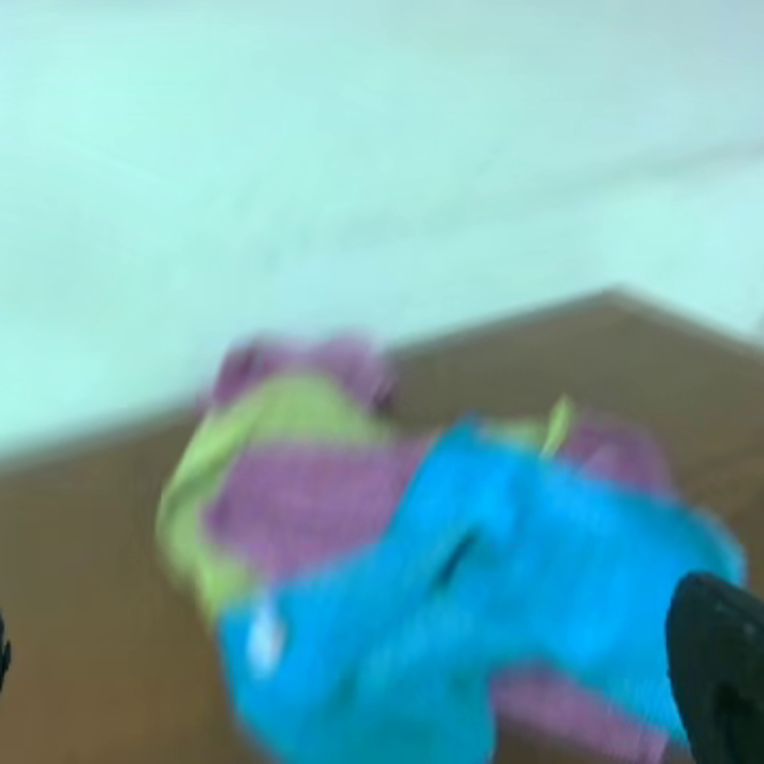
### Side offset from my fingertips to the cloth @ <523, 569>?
10.8cm to the right

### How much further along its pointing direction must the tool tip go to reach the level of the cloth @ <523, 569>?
23.2cm

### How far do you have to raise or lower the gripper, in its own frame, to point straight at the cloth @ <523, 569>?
18.3cm down

